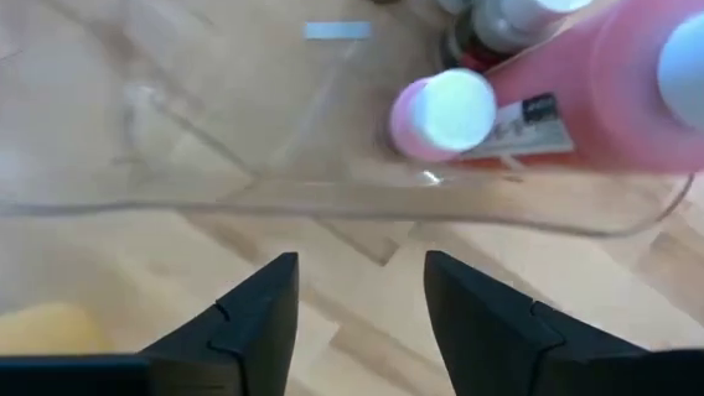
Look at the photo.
Prompt: Depth to the pink bottle at (620, 102), please. I need it in millimetres. Format: JSON
Response: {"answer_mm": 101}

Prompt: Depth to the spot at pixel (144, 87), please. I need it in millimetres. Format: JSON
Response: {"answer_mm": 226}

Prompt: Depth to the spot at pixel (273, 8), please. I need it in millimetres. Format: JSON
Response: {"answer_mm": 229}

Prompt: Depth to the spot at pixel (27, 110), please. I need it in millimetres. Format: JSON
Response: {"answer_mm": 221}

Prompt: Depth to the spot at pixel (217, 185), please. I need it in millimetres. Format: JSON
Response: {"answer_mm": 233}

Prompt: Depth to the spot at pixel (143, 218), please. I need it in millimetres. Format: JSON
Response: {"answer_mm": 231}

Prompt: how far away is the spot at pixel (24, 271) from the camera in this shot
I need it in millimetres. Format: JSON
Response: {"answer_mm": 227}

